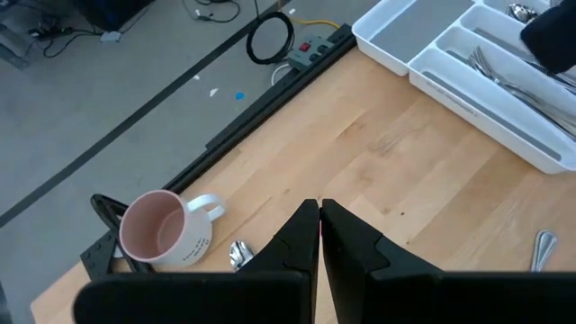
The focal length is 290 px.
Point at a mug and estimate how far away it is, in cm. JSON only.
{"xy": [165, 235], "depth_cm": 45.3}
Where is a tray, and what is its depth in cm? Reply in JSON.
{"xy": [420, 35], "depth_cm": 52.2}
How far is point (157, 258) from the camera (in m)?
0.358
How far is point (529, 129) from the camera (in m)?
0.421
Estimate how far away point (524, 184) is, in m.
0.400
